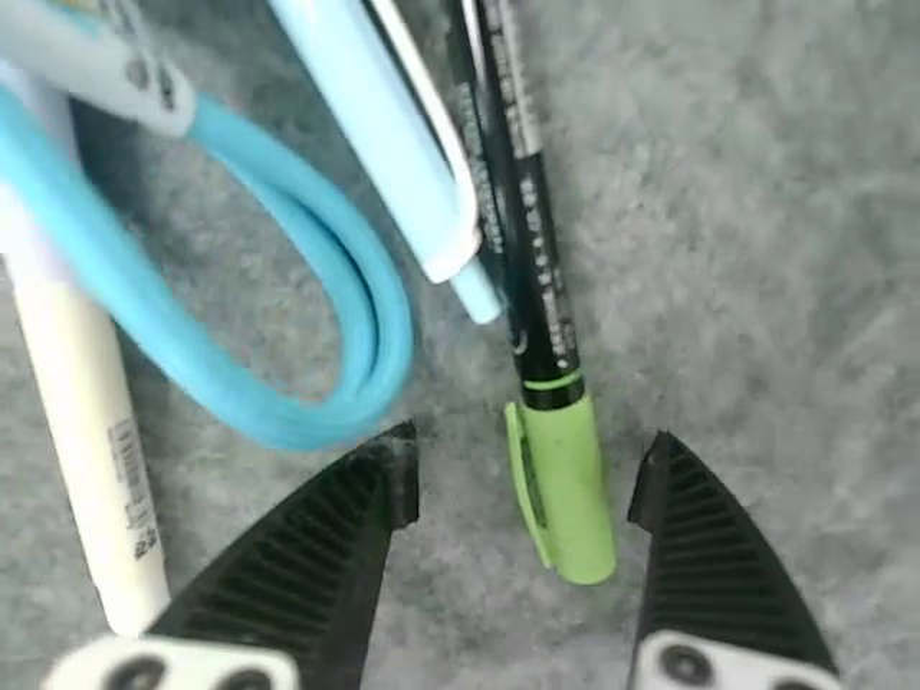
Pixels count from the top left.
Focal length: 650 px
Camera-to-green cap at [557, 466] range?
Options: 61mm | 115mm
115mm
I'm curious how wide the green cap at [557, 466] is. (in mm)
16mm
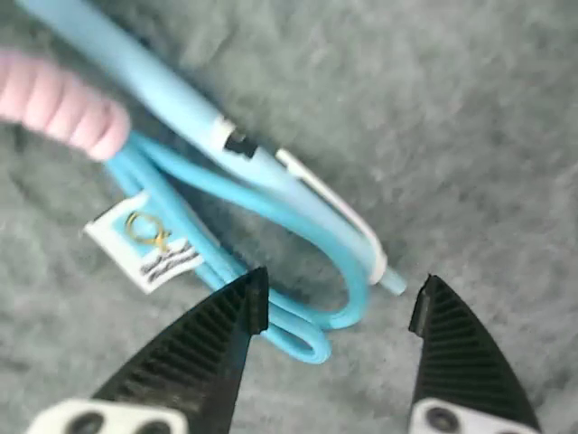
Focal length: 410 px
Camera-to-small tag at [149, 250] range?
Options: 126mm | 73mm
126mm
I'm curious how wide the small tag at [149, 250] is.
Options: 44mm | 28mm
28mm
